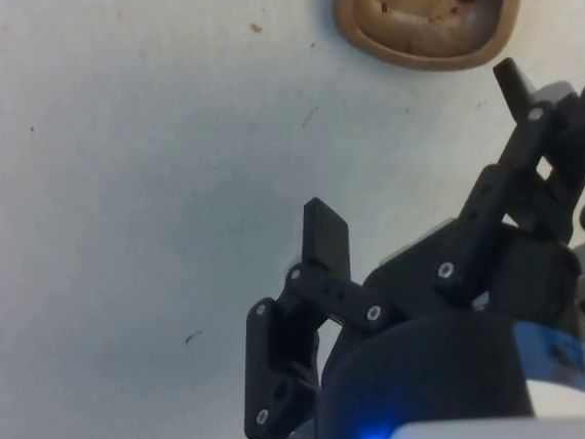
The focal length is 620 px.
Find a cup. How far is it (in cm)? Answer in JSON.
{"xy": [429, 17], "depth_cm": 27.1}
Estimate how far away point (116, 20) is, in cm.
27.9
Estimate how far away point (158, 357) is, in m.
0.42
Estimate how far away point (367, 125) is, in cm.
31.0
